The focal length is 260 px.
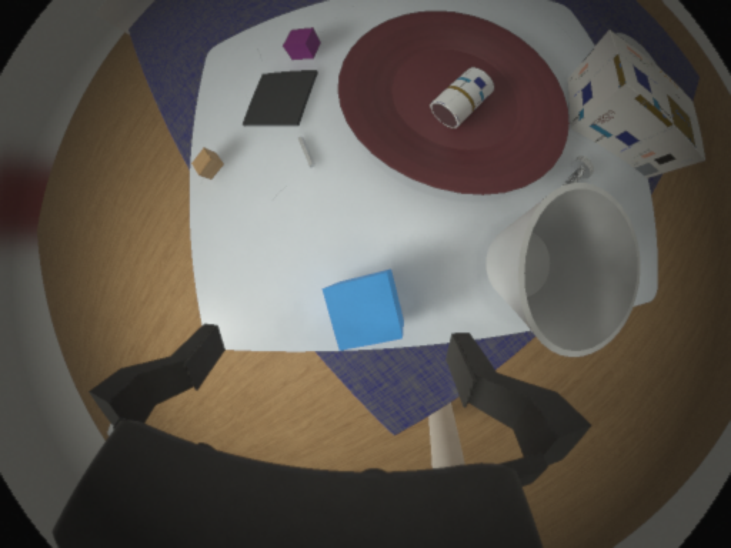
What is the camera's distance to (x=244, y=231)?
20.9 cm

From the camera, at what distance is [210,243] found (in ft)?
0.71

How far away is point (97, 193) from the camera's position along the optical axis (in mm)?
1192

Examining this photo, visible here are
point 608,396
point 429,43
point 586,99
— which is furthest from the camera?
point 608,396

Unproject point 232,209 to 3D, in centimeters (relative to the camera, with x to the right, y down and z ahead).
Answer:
(-12.2, -5.9, 21.0)

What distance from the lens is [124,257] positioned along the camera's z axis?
1.13 metres

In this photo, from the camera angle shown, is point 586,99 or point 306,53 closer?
point 586,99

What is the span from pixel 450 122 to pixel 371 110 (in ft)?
0.20

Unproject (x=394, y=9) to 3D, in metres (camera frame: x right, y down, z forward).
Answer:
(0.031, -0.277, 0.167)

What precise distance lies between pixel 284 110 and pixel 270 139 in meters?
0.03

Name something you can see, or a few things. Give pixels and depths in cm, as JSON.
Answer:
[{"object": "tile", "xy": [280, 99], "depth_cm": 19.0}, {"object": "block", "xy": [207, 163], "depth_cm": 19.0}, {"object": "bolt", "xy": [581, 170], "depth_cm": 14.6}, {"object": "battery", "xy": [461, 97], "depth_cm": 14.3}, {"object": "plate", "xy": [424, 67], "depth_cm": 16.8}, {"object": "cube", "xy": [364, 310], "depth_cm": 15.4}]

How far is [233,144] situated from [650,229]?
16.80 inches

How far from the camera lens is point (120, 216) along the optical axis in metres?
1.12

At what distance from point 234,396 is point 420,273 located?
1.23 metres

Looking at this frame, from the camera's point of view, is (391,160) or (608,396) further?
(608,396)

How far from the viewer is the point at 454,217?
18.0 cm

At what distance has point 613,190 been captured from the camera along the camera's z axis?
0.15 meters

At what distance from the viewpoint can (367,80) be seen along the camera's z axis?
168 mm
